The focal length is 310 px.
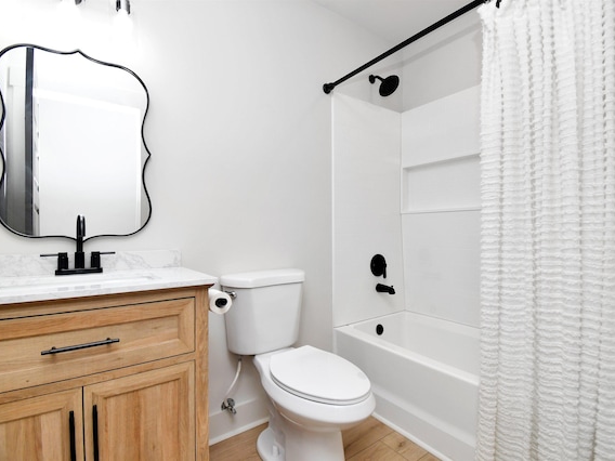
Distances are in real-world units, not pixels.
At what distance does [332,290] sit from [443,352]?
2.77ft

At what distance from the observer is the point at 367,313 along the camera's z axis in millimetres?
2222

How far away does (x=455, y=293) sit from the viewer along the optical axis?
2.14m

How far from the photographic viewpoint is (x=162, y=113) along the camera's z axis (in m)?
1.47

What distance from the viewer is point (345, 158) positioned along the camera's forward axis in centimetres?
214

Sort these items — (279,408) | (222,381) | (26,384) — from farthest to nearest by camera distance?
(222,381), (279,408), (26,384)

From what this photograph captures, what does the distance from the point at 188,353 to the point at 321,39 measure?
1.97 meters

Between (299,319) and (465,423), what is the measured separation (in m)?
0.88

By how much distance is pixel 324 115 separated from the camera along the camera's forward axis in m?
2.04

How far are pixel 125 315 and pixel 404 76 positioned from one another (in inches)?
101

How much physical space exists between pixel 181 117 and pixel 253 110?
0.41 m

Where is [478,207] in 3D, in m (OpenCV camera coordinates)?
(1.08, -0.15, 2.04)

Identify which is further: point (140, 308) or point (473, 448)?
point (473, 448)

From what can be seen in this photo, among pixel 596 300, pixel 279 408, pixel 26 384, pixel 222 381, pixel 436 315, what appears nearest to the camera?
pixel 26 384

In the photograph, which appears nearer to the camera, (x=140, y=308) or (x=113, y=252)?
(x=140, y=308)

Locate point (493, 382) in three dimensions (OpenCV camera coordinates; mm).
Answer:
(751, 616, 1297)

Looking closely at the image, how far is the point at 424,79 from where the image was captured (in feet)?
7.90

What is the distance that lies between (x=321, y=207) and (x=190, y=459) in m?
1.43

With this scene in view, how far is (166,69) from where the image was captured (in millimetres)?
1475

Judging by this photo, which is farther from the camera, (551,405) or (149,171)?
(149,171)

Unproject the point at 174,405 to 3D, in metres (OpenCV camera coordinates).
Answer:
(-0.44, 0.58, 1.02)

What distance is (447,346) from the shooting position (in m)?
2.10

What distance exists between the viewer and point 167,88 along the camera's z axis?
1.48 m
